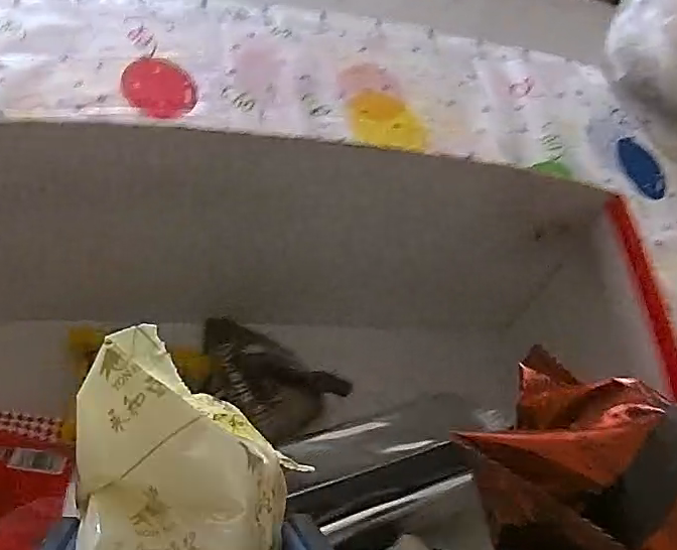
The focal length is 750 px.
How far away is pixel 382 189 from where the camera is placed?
0.27m

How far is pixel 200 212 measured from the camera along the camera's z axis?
26.3cm

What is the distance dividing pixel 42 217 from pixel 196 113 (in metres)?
0.16

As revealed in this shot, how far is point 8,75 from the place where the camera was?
36.9 cm

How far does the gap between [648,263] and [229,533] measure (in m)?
0.21

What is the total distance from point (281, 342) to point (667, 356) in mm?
160

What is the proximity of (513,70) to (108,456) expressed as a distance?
0.45 m

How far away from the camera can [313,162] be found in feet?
0.84

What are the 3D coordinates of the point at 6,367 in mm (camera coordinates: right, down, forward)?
(-130, 35, 278)

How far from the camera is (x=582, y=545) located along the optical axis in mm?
151

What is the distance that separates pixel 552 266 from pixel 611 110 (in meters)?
0.26

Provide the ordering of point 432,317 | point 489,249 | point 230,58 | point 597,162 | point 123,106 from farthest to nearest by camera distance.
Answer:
point 597,162 → point 230,58 → point 123,106 → point 432,317 → point 489,249

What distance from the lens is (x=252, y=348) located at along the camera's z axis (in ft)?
0.95

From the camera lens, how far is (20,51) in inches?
15.03

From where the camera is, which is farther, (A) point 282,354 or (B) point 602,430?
(A) point 282,354

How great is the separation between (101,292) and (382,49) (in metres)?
0.27

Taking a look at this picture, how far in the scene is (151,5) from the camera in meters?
0.43

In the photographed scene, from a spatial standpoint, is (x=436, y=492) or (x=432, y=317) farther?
(x=432, y=317)

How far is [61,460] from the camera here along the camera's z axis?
0.792 ft

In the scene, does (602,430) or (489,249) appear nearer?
(602,430)

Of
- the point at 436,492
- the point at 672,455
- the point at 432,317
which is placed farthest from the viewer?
the point at 432,317

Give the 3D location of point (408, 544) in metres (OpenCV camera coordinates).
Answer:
(0.026, 0.089, 0.243)

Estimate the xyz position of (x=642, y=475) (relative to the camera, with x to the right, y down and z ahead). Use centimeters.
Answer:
(6.8, 4.1, 15.2)
